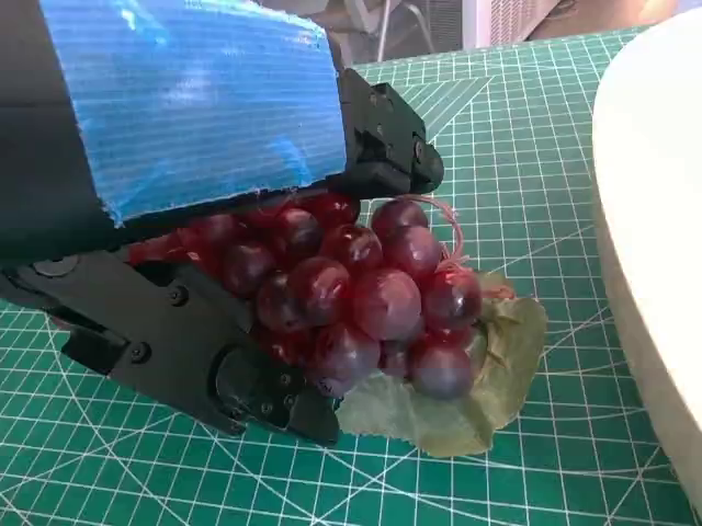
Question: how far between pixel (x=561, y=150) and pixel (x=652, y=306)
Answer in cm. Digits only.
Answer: 15.0

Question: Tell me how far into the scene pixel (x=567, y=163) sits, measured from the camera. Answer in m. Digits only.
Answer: 0.206

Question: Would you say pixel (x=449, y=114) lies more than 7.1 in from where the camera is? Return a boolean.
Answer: true

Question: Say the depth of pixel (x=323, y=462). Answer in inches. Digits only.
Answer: 5.2

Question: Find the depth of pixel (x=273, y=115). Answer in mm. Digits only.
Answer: 73

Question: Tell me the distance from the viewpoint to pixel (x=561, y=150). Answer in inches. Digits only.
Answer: 8.4

